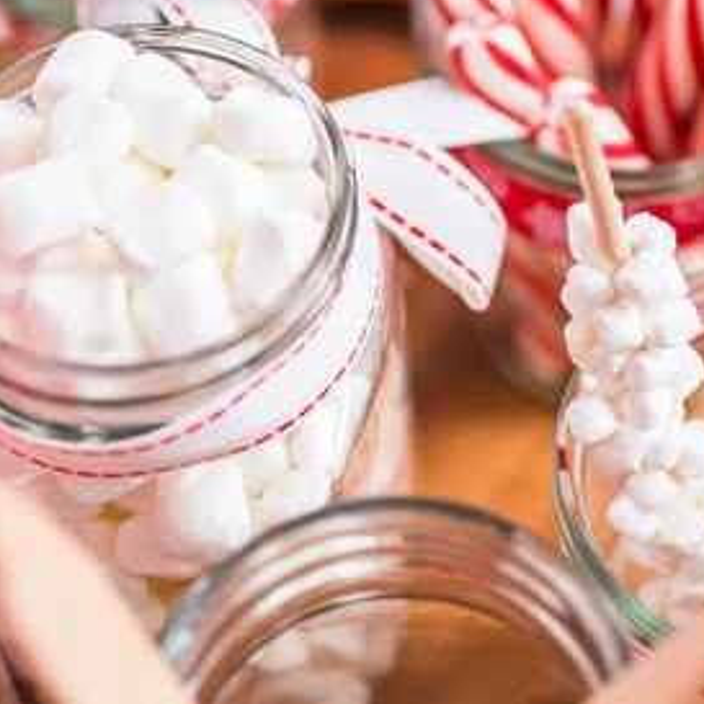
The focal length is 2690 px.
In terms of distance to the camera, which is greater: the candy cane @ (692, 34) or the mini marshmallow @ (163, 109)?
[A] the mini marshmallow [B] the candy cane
[B]
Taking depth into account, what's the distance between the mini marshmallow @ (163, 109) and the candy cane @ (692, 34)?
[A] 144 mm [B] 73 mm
[A]
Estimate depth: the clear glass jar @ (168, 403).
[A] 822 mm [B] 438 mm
[B]
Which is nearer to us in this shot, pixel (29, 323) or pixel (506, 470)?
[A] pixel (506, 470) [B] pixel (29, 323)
[B]
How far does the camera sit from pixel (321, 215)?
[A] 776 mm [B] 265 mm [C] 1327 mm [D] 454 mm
[D]
